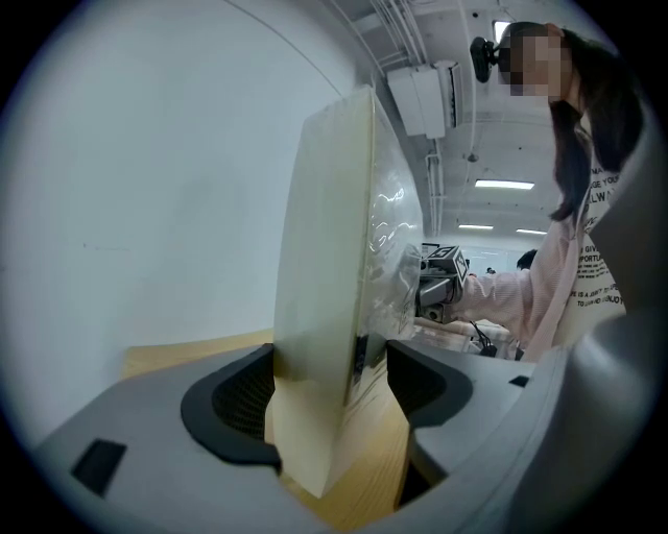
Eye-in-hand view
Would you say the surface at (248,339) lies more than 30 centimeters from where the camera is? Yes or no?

yes

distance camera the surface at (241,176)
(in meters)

0.411 meters

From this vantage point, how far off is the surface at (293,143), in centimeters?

54.0 centimeters

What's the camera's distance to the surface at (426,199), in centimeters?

388.1 centimeters

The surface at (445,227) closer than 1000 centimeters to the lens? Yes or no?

yes

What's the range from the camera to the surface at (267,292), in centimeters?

55.1 centimeters

